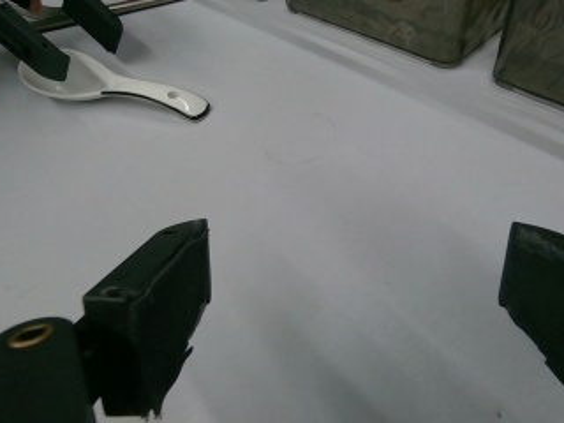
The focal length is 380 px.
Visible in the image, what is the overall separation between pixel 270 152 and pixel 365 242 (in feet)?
0.240

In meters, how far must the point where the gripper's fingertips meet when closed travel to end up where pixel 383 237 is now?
0.047

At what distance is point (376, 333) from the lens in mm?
129

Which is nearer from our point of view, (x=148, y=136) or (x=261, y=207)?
(x=261, y=207)

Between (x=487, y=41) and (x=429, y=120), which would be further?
(x=487, y=41)

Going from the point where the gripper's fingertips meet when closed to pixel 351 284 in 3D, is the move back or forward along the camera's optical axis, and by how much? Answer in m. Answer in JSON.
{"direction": "forward", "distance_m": 0.031}

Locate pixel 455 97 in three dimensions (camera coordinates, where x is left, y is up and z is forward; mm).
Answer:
(-92, 60, 194)

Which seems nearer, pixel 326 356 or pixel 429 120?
pixel 326 356

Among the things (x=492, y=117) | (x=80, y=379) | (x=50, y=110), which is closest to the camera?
(x=80, y=379)

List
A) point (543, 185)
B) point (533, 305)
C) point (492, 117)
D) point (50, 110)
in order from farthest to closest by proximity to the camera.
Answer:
point (50, 110), point (492, 117), point (543, 185), point (533, 305)

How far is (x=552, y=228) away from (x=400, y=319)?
0.231 feet

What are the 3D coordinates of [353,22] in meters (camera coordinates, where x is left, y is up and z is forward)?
(-0.047, 0.124, 0.246)

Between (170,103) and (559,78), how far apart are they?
0.665 feet

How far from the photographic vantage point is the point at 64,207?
20.3 cm

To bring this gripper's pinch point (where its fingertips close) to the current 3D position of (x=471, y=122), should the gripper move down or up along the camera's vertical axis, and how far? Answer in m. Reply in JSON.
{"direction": "up", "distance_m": 0.051}

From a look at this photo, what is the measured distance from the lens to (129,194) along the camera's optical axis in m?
0.199

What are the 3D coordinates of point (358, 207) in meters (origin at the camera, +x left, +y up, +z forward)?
(-0.033, 0.002, 0.164)

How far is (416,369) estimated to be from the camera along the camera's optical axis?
0.119m

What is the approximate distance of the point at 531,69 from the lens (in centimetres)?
17.6

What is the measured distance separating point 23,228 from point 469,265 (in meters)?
0.206

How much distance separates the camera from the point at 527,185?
152 millimetres

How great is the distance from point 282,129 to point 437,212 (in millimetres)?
94

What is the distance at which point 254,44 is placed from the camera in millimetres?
269

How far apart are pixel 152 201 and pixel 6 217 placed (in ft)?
0.258

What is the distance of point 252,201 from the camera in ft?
0.587

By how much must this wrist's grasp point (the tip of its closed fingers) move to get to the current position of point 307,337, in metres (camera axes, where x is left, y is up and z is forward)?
(0.010, -0.038, 0.023)

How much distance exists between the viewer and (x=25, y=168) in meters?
0.230
